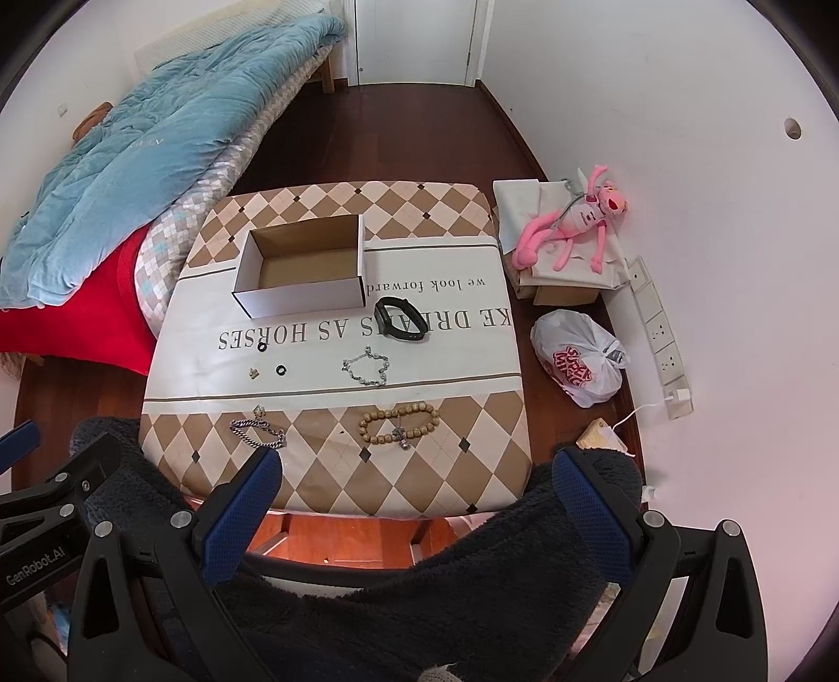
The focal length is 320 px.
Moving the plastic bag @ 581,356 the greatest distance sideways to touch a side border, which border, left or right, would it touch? Left
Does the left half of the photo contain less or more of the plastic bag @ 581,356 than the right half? Less
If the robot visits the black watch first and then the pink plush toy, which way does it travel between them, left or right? Right
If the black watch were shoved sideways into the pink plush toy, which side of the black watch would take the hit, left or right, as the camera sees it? Right
